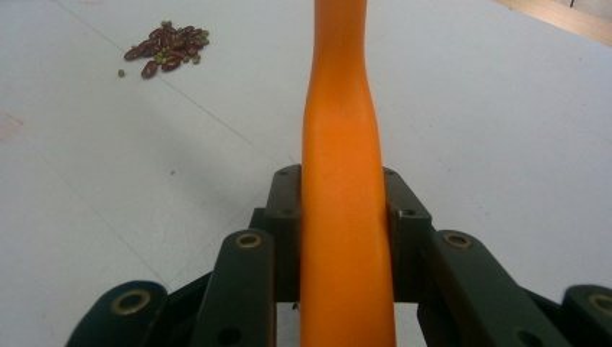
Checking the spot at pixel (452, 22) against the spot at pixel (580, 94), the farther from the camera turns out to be the spot at pixel (452, 22).
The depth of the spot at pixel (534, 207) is 7.7 in.
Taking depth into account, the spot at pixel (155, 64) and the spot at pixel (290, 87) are 4.1 in apart.
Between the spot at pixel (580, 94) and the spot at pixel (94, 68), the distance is 15.1 in.
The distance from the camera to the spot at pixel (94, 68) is 9.2 in.
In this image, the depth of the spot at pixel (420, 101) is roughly 9.4 in.
